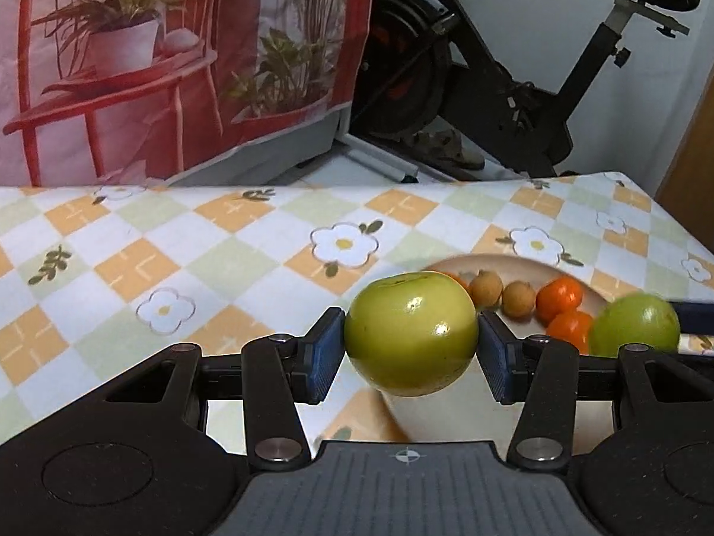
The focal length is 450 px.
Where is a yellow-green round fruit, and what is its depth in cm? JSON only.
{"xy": [412, 323], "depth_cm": 13.0}
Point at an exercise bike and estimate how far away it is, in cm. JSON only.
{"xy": [477, 50], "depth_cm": 113.6}
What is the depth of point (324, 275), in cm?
33.0
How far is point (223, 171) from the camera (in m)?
0.972
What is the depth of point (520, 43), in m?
1.315
